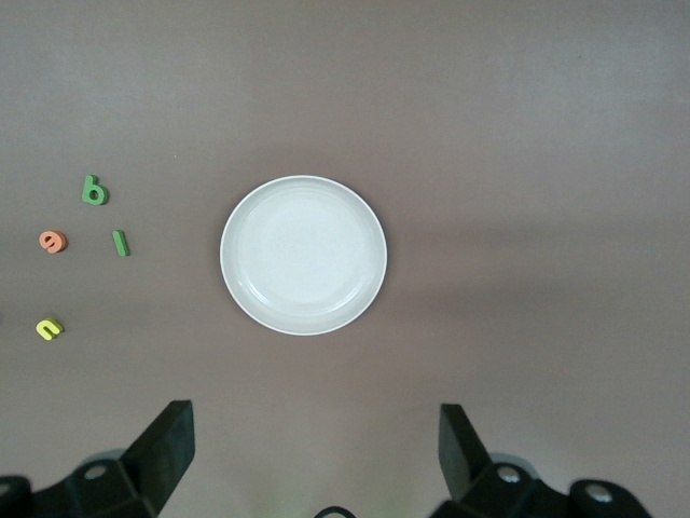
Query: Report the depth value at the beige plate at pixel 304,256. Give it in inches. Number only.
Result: 20.4
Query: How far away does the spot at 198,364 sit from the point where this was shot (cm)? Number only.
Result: 55.9
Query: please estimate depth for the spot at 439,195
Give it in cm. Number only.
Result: 51.1
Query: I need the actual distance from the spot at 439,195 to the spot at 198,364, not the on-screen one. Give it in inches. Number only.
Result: 15.1
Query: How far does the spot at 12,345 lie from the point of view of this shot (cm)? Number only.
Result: 53.9
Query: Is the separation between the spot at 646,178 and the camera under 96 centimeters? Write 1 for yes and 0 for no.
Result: 1
